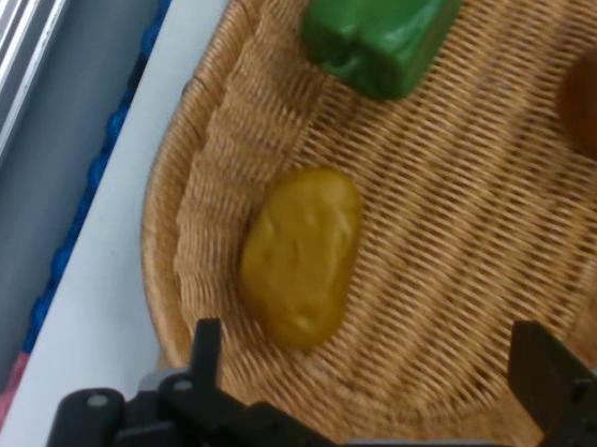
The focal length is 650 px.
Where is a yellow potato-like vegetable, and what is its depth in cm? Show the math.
Position in the image: (301, 257)
Endpoints: (282, 347), (314, 169)
Size in pixels = sqrt((314 - 282)^2 + (347 - 169)^2) = 181 px
Physical size ≈ 9.3 cm
Distance from the camera = focal length * physical size / size in pixels = 650 * 9.3 / 181 = 33.4 cm
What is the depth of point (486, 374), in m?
0.338
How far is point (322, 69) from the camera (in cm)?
36.6
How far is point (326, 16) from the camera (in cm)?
33.1
